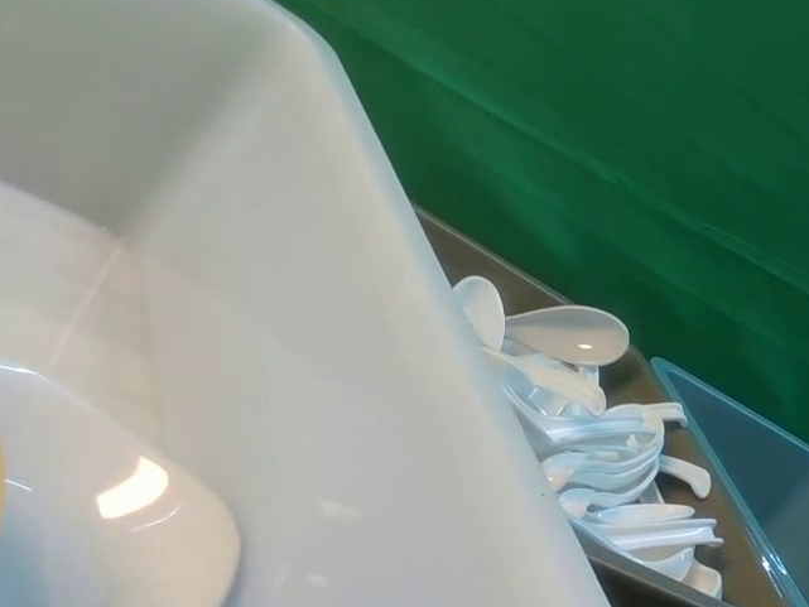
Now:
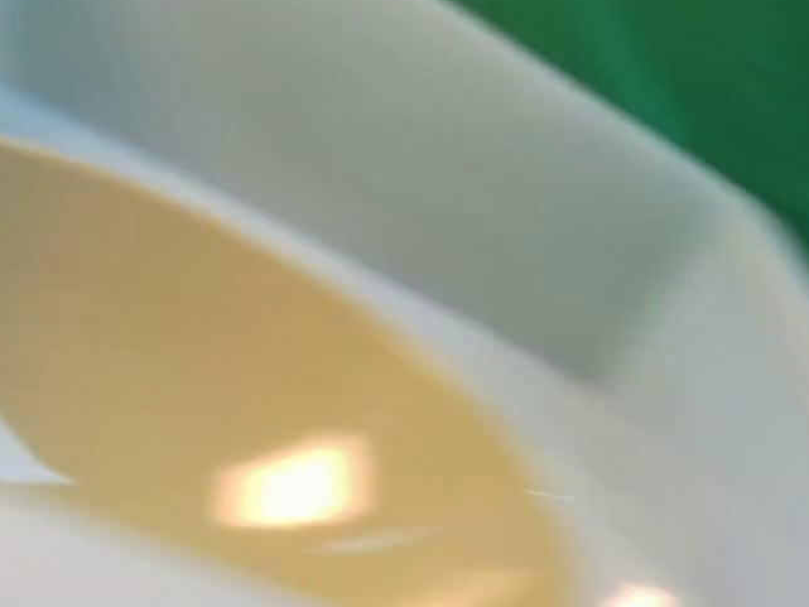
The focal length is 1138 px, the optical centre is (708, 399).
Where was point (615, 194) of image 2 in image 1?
[118, 13]
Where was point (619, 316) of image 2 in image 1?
[138, 152]
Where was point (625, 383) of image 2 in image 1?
[153, 227]
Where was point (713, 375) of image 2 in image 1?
[245, 225]
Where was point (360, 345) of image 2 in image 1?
out of view
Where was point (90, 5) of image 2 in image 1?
out of view
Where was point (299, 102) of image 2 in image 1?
out of view
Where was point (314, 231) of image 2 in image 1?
out of view
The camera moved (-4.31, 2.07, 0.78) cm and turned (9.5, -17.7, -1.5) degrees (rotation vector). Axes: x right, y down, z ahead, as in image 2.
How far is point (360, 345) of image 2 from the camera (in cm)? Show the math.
Match in image 1: out of view, so can't triangulate
Estimated depth ≈ 38.7 cm
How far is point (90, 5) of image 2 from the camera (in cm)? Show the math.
Match in image 1: out of view, so can't triangulate
Estimated depth ≈ 55.9 cm
